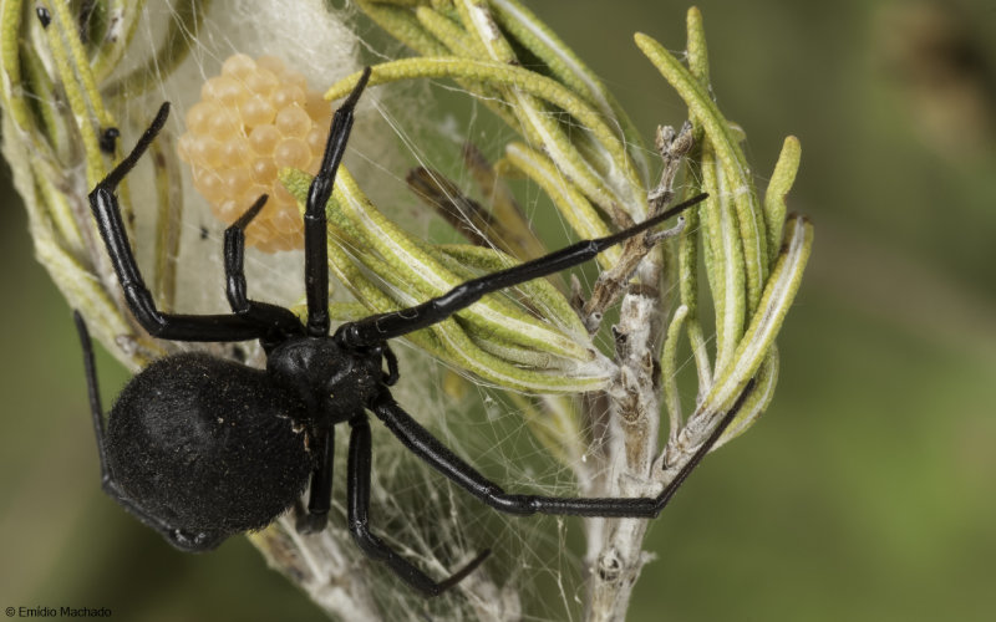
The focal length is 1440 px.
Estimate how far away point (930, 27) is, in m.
0.079
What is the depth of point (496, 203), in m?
0.066
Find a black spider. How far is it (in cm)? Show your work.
Location: (290, 407)
Endpoints: (91, 387), (738, 407)
Size in pixels = sqrt((738 - 91)**2 + (407 - 387)**2) = 647 px
True size ~ 2.9 cm
Distance from the camera = focal length * true size / size in pixels = 1440 * 2.9 / 647 = 6.5 cm
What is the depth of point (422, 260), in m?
0.056
